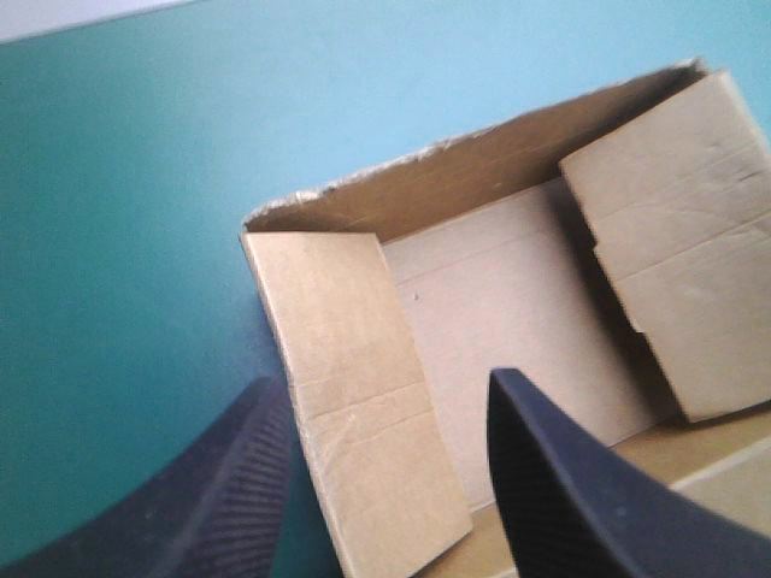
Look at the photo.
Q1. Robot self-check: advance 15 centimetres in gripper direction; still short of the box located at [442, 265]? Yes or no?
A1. yes

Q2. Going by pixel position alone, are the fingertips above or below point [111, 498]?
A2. The fingertips appear above point [111, 498] in the frame.

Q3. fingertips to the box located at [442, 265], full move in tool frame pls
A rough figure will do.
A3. Go 4 centimetres right, 8 centimetres down and 28 centimetres forward.

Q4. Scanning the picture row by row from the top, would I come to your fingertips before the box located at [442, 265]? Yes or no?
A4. No.

